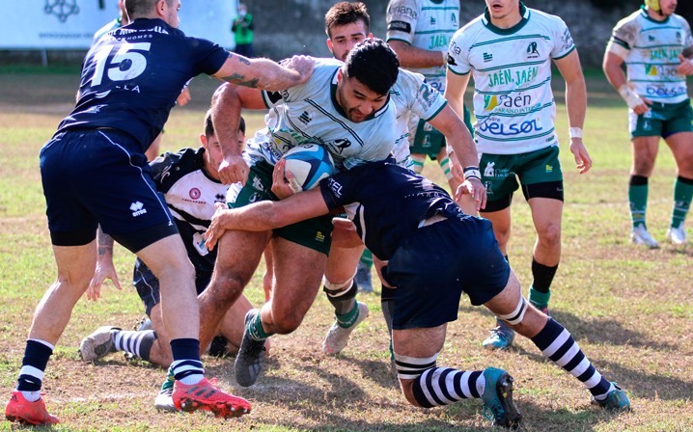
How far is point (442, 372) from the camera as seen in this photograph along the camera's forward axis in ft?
28.5

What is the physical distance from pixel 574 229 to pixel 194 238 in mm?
8775

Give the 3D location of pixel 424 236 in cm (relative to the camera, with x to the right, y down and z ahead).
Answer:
(37, 10, 878)

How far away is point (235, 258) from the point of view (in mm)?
9921

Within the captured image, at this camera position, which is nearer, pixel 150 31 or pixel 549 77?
pixel 150 31

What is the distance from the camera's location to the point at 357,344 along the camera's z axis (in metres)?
12.2

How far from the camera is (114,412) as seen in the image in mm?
9266

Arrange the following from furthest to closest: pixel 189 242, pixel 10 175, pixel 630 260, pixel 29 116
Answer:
pixel 29 116 > pixel 10 175 > pixel 630 260 > pixel 189 242

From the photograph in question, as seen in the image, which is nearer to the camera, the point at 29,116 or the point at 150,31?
the point at 150,31

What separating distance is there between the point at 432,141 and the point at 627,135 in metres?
22.8

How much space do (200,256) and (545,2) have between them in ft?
208

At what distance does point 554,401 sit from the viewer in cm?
966

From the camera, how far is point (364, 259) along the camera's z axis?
15424 mm

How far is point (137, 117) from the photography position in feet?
28.9

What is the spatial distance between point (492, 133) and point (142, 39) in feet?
13.3

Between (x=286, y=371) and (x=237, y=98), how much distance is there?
1776 mm

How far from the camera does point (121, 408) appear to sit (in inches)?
371

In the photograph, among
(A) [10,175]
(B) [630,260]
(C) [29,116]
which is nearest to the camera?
(B) [630,260]

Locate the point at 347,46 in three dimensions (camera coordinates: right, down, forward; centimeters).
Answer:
(1, -108, 1186)

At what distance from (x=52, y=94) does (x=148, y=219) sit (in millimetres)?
38926

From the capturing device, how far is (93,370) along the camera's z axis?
1086 cm

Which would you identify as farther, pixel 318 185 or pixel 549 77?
pixel 549 77

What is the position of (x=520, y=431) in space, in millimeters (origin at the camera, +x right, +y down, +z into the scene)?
(803, 994, 8601)
